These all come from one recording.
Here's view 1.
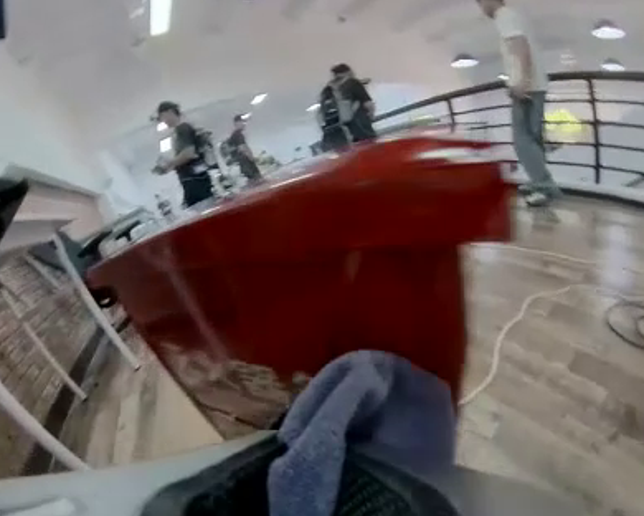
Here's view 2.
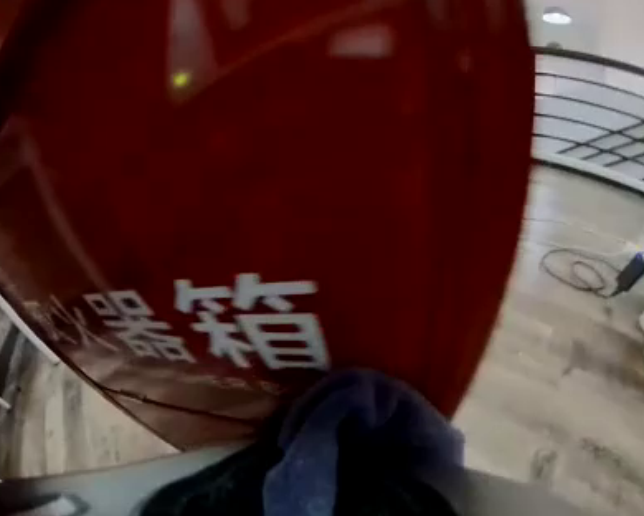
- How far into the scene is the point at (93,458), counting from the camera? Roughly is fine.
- approximately 35 centimeters
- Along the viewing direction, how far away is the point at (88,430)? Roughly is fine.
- approximately 42 centimeters
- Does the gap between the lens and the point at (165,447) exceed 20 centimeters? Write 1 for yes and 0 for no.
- 1
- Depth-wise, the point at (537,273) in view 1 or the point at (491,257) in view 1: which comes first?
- the point at (537,273) in view 1
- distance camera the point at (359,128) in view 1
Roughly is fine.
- approximately 219 centimeters
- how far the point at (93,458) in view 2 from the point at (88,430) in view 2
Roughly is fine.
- approximately 11 centimeters
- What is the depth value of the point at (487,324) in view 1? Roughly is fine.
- approximately 71 centimeters
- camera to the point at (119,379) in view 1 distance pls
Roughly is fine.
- approximately 92 centimeters
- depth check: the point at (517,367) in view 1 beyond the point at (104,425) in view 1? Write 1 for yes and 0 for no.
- 0
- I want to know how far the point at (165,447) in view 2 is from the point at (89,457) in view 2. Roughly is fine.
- approximately 26 centimeters
